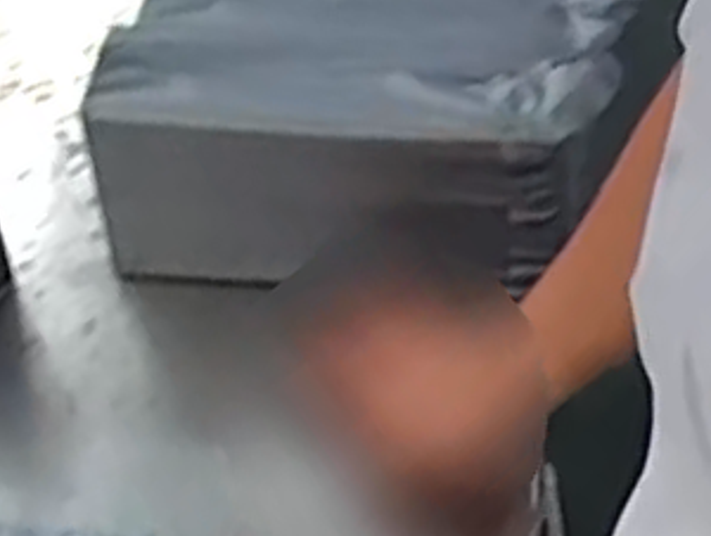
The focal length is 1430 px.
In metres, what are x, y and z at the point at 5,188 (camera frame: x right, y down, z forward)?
(-0.241, -0.055, 1.005)

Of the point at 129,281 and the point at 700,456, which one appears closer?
the point at 700,456

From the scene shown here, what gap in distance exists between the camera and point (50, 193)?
1.017m

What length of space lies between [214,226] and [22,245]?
14.9 cm

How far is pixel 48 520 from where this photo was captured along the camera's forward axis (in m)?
0.802

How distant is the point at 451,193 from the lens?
33.86 inches

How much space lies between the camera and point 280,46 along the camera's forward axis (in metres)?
0.913

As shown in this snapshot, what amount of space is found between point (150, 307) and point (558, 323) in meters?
0.316

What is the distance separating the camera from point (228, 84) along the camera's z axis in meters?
0.878

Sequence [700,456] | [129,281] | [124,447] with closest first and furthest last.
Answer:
[700,456] → [124,447] → [129,281]

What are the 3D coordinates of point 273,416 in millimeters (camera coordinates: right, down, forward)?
(-48, 87, 851)

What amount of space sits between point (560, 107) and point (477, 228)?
9.2 cm

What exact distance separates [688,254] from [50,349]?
620mm

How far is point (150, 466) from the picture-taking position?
32.57 inches

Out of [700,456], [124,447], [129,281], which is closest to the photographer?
[700,456]

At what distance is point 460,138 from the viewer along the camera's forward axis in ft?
2.730

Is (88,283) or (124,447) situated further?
(88,283)

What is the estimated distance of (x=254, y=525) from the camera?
2.580ft

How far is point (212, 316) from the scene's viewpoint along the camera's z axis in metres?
0.912

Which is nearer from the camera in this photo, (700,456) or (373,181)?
(700,456)

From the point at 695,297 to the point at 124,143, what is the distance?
0.576 m

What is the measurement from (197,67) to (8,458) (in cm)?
26.0

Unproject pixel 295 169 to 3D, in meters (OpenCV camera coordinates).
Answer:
(-0.037, -0.061, 0.886)
